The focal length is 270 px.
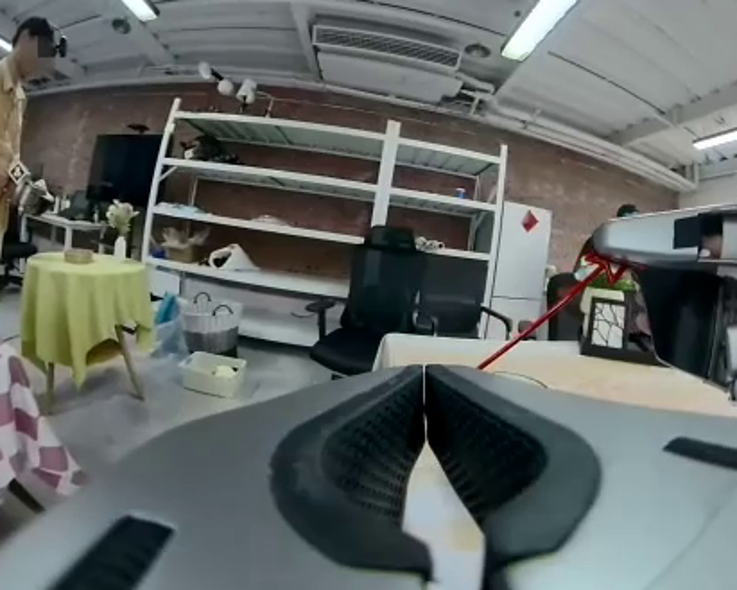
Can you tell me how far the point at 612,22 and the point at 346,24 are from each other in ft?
7.266

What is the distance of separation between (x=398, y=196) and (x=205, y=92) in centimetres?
259.0

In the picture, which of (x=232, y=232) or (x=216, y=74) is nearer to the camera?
(x=216, y=74)

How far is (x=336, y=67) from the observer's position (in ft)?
6.453

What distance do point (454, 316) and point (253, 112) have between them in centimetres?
246.2

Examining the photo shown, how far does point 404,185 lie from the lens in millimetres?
2571

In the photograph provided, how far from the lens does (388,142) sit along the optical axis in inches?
74.08

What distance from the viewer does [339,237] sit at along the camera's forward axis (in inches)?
81.05

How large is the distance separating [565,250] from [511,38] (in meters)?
2.433

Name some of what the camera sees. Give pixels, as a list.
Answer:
- stick (531, 329)

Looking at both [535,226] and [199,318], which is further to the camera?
[535,226]

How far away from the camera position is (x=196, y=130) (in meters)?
2.261

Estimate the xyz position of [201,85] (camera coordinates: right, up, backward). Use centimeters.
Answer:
(-204.2, 223.5, -234.9)

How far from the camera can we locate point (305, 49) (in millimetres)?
1866

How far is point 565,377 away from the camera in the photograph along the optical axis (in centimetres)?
47.2

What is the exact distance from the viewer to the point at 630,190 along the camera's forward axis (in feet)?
8.145

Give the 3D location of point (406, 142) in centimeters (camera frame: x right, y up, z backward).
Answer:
(27.4, 122.0, -193.2)

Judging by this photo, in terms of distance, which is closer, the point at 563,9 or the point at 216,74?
the point at 563,9
